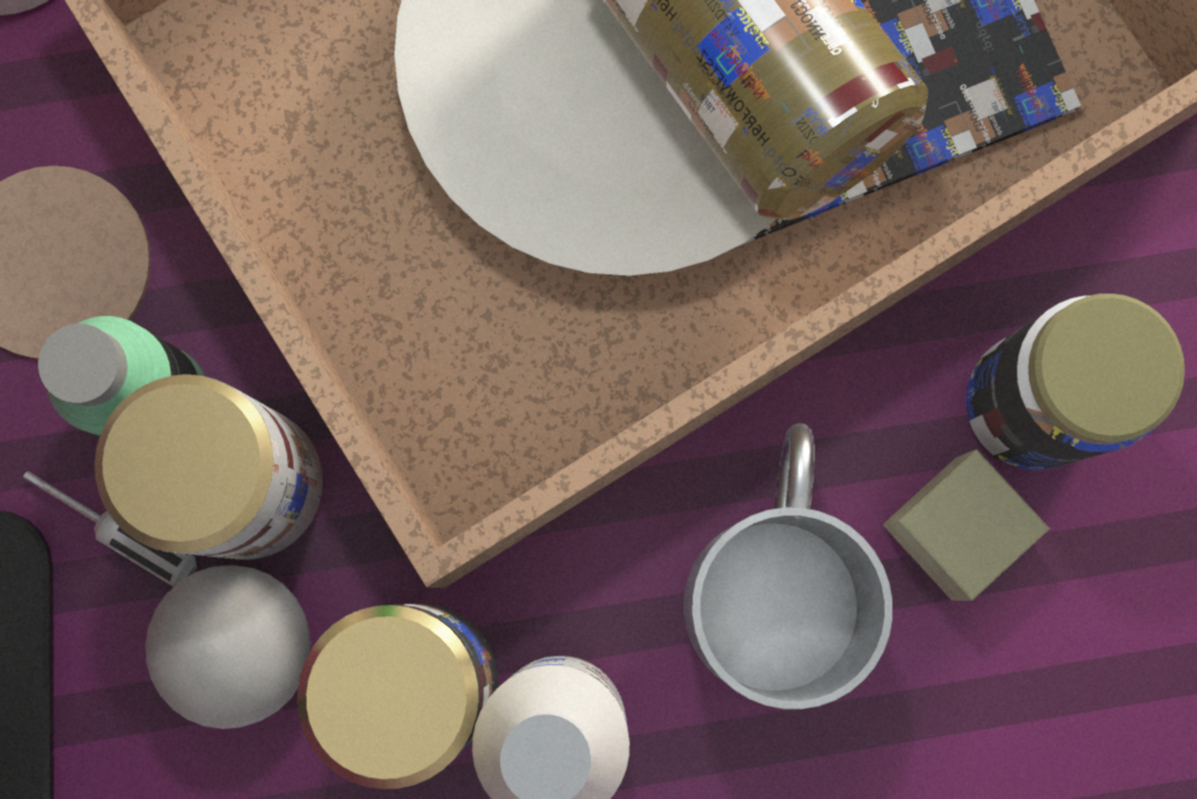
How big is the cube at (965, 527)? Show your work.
Real size ≈ 5.0 cm
Edge pixels: (922, 567), (1010, 486)
Size in pixels = √((1010 - 922)² + (567 - 486)²) = 120 px
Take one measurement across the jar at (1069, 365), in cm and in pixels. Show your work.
Real size ≈ 5.9 cm
Edge pixels: (1053, 307), (1095, 456)
Size in pixels = √((1095 - 1053)² + (456 - 307)²) = 155 px
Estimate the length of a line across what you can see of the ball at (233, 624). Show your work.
Real size ≈ 6.5 cm
Edge pixels: (200, 724), (252, 568)
Size in pixels = √((252 - 200)² + (724 - 568)²) = 164 px
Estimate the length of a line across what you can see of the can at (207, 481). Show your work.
Real size ≈ 6.4 cm
Edge pixels: (200, 555), (218, 381)
Size in pixels = √((218 - 200)² + (555 - 381)²) = 175 px
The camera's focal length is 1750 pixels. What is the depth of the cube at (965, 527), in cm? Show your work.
Depth = focal length × real size / size in pixels = 1750 × 5.0 / 120 = 72.9 cm
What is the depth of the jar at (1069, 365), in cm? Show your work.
Depth = focal length × real size / size in pixels = 1750 × 5.9 / 155 = 66.6 cm
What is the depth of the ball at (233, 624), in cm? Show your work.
Depth = focal length × real size / size in pixels = 1750 × 6.5 / 164 = 69.4 cm
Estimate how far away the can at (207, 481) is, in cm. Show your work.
Depth = focal length × real size / size in pixels = 1750 × 6.4 / 175 = 64.0 cm
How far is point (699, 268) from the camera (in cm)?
76.9
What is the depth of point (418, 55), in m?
0.750
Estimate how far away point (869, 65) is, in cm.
66.8
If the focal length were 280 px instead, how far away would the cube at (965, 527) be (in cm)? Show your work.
Depth = focal length × real size / size in pixels = 280 × 5.0 / 120 = 11.7 cm
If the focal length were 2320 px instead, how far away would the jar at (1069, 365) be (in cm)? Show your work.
Depth = focal length × real size / size in pixels = 2320 × 5.9 / 155 = 88.3 cm
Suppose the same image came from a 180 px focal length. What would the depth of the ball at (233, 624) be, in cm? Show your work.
Depth = focal length × real size / size in pixels = 180 × 6.5 / 164 = 7.1 cm
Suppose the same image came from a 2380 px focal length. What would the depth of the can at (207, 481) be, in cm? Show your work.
Depth = focal length × real size / size in pixels = 2380 × 6.4 / 175 = 87.0 cm
